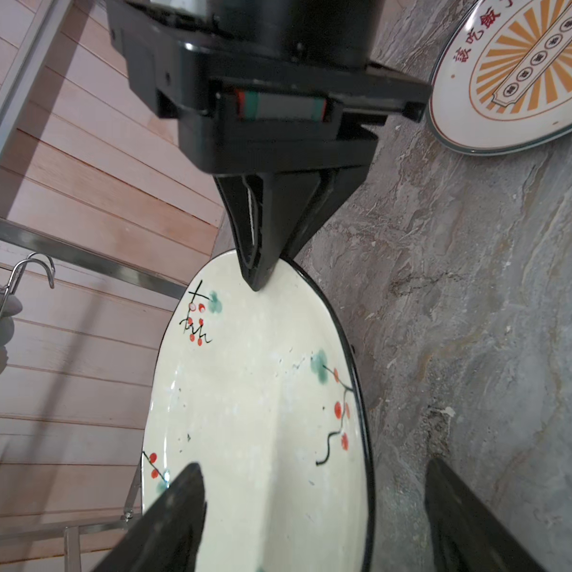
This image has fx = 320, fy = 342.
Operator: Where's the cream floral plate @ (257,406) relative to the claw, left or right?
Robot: Left
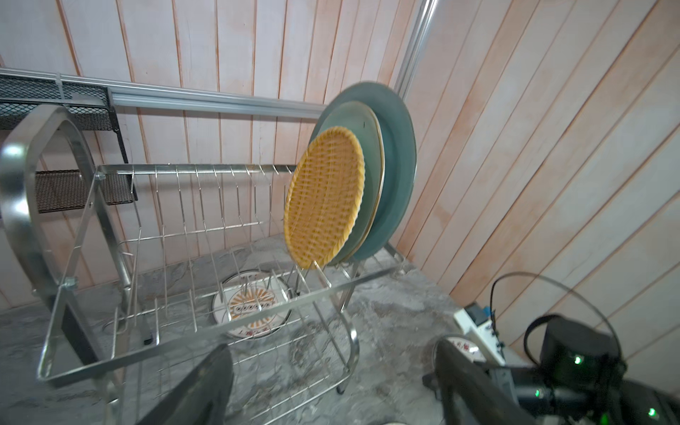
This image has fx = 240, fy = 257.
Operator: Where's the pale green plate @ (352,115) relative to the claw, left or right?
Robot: Right
